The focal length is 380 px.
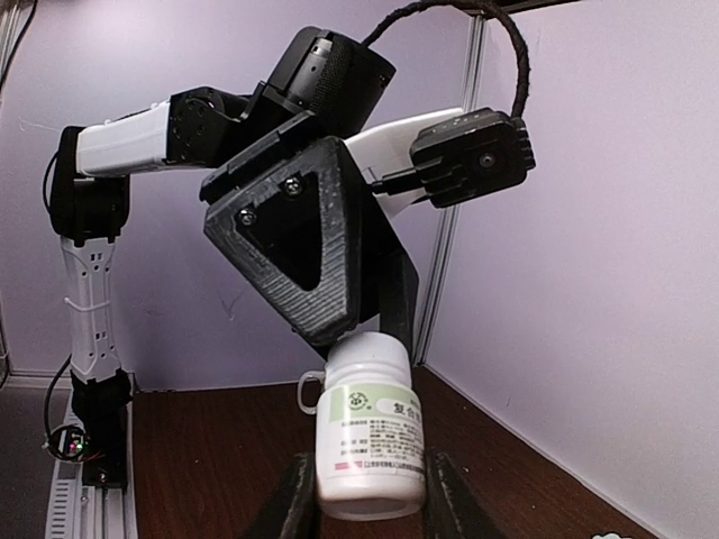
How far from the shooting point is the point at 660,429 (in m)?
0.467

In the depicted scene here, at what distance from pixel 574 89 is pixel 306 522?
83.3 centimetres

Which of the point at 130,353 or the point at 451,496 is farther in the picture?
the point at 130,353

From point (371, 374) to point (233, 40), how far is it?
710 mm

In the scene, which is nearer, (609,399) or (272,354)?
(609,399)

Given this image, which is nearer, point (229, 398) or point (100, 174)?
point (100, 174)

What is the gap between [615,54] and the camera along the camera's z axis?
0.548 metres

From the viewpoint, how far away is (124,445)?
18.50 inches

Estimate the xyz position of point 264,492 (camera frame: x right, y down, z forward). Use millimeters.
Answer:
(-146, 328, 475)

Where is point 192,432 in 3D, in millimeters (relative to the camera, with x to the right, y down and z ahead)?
(-293, 283, 561)

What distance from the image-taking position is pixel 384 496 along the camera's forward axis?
75mm

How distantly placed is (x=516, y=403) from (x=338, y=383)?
0.777 metres

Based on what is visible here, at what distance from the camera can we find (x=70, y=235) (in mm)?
346

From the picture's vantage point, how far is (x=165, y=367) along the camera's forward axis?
2.300 ft

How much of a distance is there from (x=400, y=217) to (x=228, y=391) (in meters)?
0.549

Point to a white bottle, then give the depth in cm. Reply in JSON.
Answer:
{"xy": [371, 427], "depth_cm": 8.6}

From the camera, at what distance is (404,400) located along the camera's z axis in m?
0.094

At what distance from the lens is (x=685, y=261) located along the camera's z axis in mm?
464
